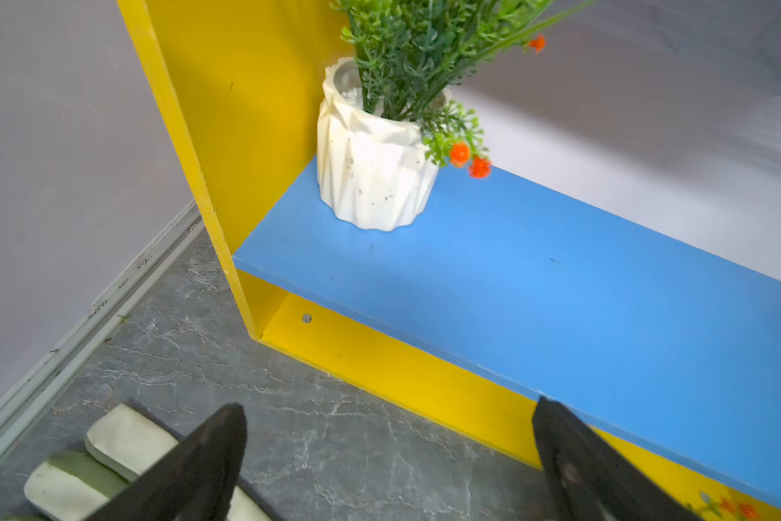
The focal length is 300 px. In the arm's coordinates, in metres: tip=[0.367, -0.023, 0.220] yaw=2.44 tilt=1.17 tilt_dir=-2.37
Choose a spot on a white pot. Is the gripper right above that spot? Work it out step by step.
White pot: at (376, 171)
Going straight down, the gripper lands at: (329, 477)
Gap right in the image ≈ -0.002 m
Gap up in the image ≈ 0.134 m
Image right, in the arm's axes = (cos(yaw), sin(yaw)) = (cos(2.44), sin(2.44)) = (-0.764, 0.645)
Image up, in the arm's axes = (-sin(yaw), cos(yaw)) = (-0.645, -0.764)
Move = gap right · image right + gap up · image up = -0.002 · (-0.764, 0.645) + 0.134 · (-0.645, -0.764) = (-0.085, -0.104) m
Target = tip + move = (0.367, -0.023) + (-0.085, -0.104) = (0.282, -0.127) m
Distance to move = √((-0.085)² + (-0.104)²) = 0.134 m
Lined up (within 0.02 m)? 0.134 ≥ 0.02, so no
